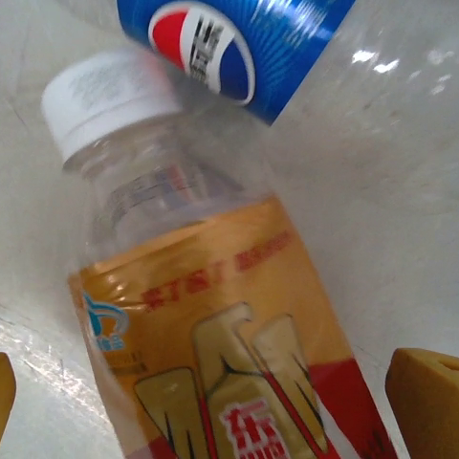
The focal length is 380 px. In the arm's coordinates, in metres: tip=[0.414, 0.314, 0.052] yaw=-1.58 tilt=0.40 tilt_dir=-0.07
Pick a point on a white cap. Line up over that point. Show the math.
White cap: at (120, 88)
Going straight down, the gripper lands at: (199, 372)
Error right in the picture ≈ -0.017 m
Error up in the picture ≈ 0.066 m
Picture right, in the arm's axes = (cos(yaw), sin(yaw)) = (cos(-1.58), sin(-1.58)) = (-0.009, -1.000)
Picture up, in the arm's axes = (-sin(yaw), cos(yaw)) = (1.000, -0.009)
Move = error right × picture right + error up × picture up = -0.017 × (-0.009, -1.000) + 0.066 × (1.000, -0.009) = (0.066, 0.016) m
New position = tip + move = (0.414, 0.314) + (0.066, 0.016) = (0.480, 0.330) m
Distance to move = √(0.066² + 0.016²) = 0.068 m
Lined up already (within 0.02 m)? 0.068 ≥ 0.02, so no
